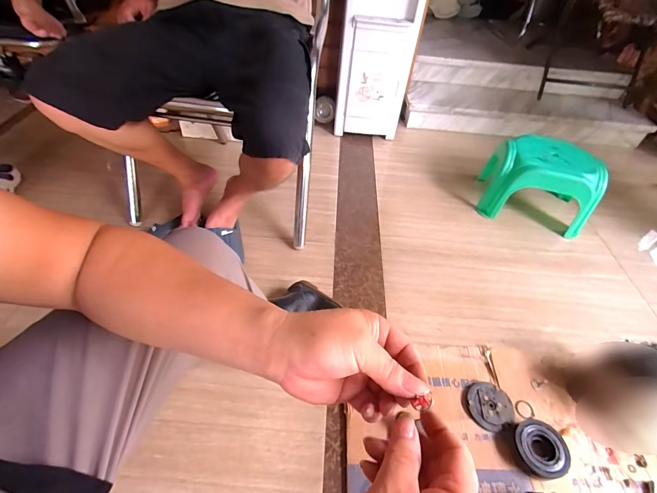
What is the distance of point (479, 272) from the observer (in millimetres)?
1079

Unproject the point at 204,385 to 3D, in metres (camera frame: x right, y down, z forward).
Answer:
(-0.280, 0.314, 0.762)

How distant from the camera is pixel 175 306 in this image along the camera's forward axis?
28.7 cm

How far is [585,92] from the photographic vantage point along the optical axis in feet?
6.304

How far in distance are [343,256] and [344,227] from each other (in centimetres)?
13.8

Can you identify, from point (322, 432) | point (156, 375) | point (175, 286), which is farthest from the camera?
point (322, 432)

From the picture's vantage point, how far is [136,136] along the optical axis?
892mm

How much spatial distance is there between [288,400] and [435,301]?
0.495 metres

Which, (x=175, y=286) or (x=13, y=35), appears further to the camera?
(x=13, y=35)

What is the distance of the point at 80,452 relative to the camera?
33.8cm

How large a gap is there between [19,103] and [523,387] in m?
2.292

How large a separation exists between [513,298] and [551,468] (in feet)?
1.525

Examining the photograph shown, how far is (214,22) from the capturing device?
2.578 ft

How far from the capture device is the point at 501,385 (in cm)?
79.7

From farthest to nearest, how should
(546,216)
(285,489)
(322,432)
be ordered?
(546,216)
(322,432)
(285,489)

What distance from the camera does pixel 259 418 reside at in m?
0.727

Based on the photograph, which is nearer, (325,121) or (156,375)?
(156,375)

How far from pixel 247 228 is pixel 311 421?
0.651 metres

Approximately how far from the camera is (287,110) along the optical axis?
708mm

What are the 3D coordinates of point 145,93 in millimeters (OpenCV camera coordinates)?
(-437, -366, 805)

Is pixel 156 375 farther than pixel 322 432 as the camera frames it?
No

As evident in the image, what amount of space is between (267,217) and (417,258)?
0.528m

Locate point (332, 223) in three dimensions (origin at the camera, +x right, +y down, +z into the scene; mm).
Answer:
(15, -82, 1189)
